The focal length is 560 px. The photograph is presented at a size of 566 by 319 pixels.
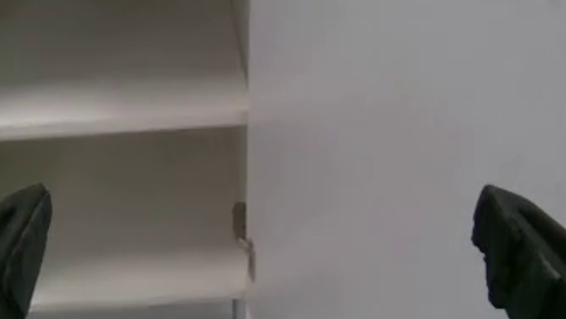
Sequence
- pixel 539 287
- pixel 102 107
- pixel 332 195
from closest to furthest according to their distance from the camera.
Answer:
1. pixel 539 287
2. pixel 332 195
3. pixel 102 107

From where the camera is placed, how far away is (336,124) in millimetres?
348

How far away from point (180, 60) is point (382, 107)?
37.8 cm

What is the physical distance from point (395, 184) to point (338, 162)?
74mm

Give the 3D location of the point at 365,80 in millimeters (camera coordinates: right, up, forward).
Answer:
(42, 41, 304)

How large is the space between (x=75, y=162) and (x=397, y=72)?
0.696 m

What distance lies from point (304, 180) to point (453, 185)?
19.6 centimetres

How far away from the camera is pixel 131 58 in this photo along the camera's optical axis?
61.9 cm

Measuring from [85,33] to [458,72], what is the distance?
544 mm

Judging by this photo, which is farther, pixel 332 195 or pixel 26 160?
pixel 26 160

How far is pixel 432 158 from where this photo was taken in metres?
0.250

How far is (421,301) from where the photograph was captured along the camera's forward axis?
280 millimetres

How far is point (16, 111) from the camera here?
538 millimetres

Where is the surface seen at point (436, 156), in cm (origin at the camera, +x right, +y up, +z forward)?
(6.5, 0.0, 24.7)

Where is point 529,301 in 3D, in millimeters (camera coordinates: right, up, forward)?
(44, -26, 103)

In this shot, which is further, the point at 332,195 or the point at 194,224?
the point at 194,224

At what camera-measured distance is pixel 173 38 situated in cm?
65.4

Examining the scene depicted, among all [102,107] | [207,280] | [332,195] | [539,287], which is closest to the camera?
[539,287]

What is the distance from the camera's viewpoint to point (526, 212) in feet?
0.371

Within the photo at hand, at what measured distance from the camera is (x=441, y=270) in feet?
0.839

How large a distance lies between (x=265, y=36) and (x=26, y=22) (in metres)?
0.374

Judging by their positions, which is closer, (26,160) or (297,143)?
(297,143)

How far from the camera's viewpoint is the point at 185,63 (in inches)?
24.14
